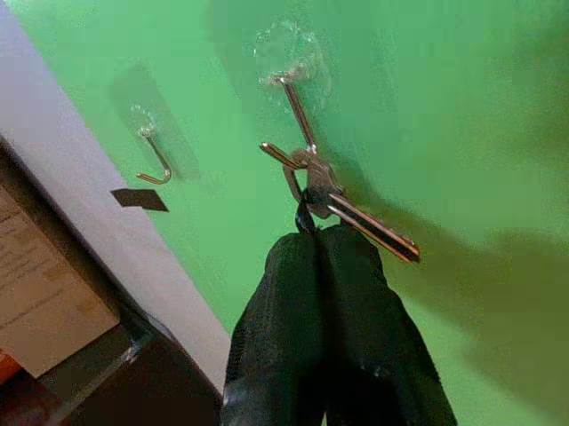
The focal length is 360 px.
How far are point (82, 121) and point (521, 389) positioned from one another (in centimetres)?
26.7

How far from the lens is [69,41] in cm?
17.5

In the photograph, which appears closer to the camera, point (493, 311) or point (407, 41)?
point (407, 41)

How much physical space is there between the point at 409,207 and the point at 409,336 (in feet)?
0.126

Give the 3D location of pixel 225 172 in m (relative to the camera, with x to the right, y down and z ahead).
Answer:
(-0.024, -0.015, 0.148)

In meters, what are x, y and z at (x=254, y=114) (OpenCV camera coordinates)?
(-0.009, -0.030, 0.113)

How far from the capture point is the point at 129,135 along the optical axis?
0.634ft

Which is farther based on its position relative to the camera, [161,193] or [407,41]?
[161,193]

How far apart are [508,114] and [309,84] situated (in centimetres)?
4.6

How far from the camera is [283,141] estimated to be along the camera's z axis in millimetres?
111

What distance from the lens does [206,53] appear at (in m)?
0.112

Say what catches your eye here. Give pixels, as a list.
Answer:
- clear-backed metal hook (293, 98)

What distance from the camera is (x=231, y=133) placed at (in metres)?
0.128

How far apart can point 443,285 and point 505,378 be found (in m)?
0.037

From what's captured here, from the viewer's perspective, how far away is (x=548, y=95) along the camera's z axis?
0.198ft

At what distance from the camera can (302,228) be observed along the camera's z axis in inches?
4.39

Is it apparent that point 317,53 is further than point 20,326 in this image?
No

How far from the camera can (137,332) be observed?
61.1 centimetres
